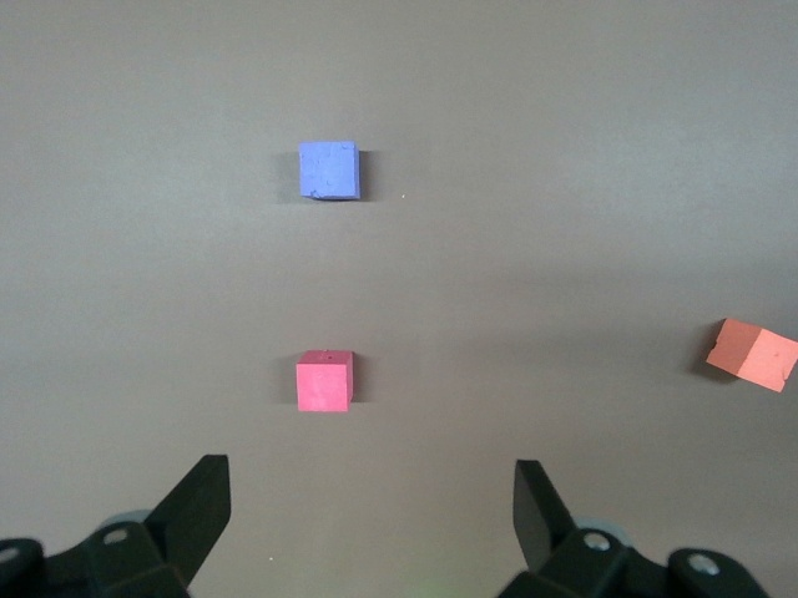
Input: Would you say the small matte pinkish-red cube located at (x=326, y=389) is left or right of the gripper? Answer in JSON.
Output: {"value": "left"}
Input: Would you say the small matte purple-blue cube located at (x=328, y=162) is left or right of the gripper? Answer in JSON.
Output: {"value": "left"}
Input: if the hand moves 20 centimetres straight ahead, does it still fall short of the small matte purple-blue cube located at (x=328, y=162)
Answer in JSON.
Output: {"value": true}
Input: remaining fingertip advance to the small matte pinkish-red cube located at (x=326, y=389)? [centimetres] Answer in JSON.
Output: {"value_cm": 40.5}
